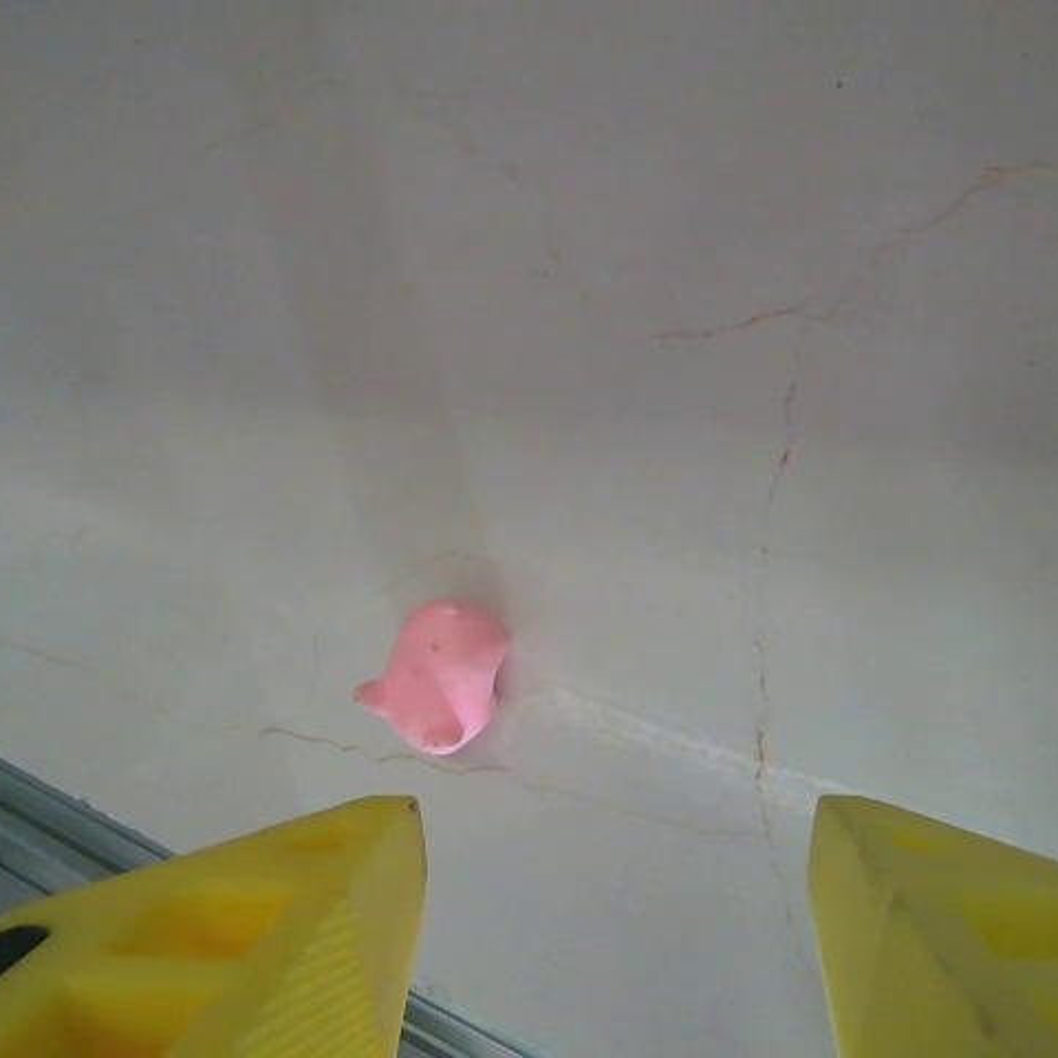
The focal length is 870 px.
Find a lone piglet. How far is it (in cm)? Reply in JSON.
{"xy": [439, 675], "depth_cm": 23.2}
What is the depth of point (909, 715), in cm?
20.7
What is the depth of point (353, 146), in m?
0.252
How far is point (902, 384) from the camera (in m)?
0.199
